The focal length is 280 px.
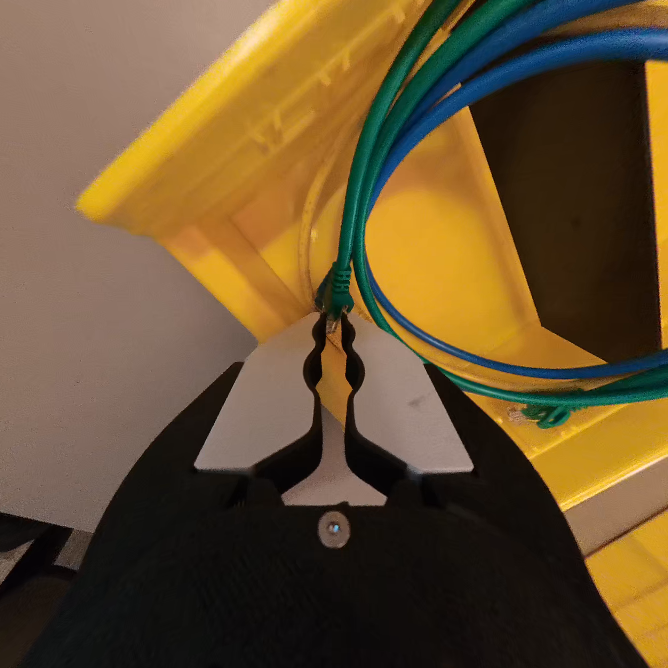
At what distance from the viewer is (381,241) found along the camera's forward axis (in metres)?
0.169

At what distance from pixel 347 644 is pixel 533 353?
0.214 meters

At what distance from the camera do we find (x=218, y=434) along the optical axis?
0.233 ft

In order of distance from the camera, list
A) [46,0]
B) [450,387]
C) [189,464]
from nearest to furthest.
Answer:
[189,464] → [450,387] → [46,0]

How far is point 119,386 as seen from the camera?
0.187 metres

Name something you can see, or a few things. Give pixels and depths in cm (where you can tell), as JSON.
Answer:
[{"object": "green ethernet cord", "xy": [356, 202]}, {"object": "yellow bin", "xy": [202, 155], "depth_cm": 6.7}, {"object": "dark panel", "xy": [578, 202], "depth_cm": 12.3}]

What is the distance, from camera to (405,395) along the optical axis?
0.083 metres

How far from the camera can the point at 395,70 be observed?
0.269ft

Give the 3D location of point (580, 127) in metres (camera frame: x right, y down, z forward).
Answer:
(0.090, -0.075, 0.102)

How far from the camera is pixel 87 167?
0.135 m

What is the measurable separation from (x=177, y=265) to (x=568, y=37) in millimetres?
180

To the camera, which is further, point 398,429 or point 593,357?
point 593,357

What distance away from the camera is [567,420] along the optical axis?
15.9cm

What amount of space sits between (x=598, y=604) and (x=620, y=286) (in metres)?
0.138

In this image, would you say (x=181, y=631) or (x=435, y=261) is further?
(x=435, y=261)

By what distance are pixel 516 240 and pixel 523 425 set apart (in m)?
0.116

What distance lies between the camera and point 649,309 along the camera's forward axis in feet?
0.402

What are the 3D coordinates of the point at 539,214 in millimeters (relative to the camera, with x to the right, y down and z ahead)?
(107, -63, 147)
